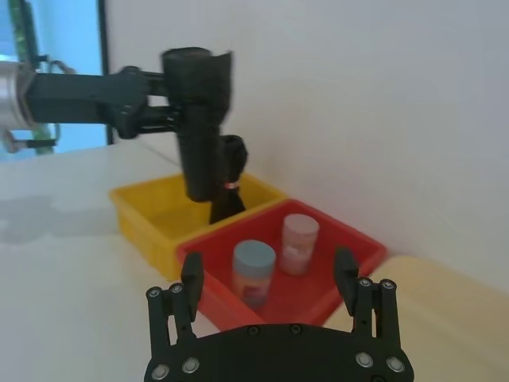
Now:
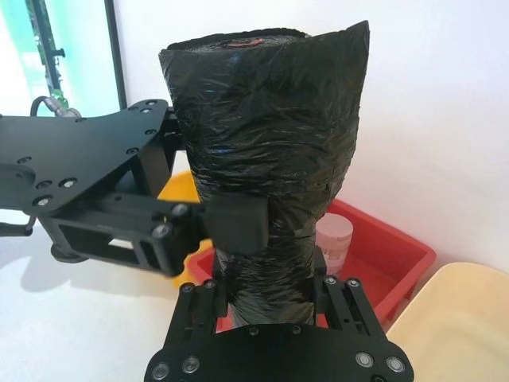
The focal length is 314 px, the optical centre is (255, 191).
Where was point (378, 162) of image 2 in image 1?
[340, 171]
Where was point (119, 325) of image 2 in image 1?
[109, 305]
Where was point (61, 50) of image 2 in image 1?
[44, 56]
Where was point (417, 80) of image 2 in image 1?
[371, 105]
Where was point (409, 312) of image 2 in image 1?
hidden
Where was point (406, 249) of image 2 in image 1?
[361, 245]
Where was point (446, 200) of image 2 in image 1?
[393, 203]
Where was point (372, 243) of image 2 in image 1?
[334, 241]
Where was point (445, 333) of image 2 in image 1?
hidden
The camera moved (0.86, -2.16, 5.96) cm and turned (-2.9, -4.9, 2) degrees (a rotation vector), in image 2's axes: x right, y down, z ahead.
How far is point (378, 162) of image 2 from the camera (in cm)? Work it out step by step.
Same point in image 1: (340, 171)
Lens distortion: small
With the camera's turn undone = (340, 171) rotated by (2.9, 4.9, -2) degrees = (369, 151)
Disparity in y = 151 - 162 = -11 px
Pixels from centre = 151 - 191 = -40 px
Depth = (focal length * move down - pixels from centre * move ahead) / disparity = (314 * (-2.16) - (-40) * 5.96) / (-11) = (-678.24 - (-238.4)) / (-11) = -439.84 / (-11) = 40.0 cm
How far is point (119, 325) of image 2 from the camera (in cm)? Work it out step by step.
Same point in image 1: (109, 305)
Lens distortion: small
With the camera's turn undone = (109, 305) rotated by (2.9, 4.9, -2) degrees = (146, 288)
Disparity in y = 288 - 325 = -37 px
Pixels from centre = 288 - 191 = 97 px
Depth = (focal length * move down - pixels from centre * move ahead) / disparity = (314 * (-2.16) - 97 * 5.96) / (-37) = (-678.24 - 578.12) / (-37) = -1256.36 / (-37) = 34.0 cm
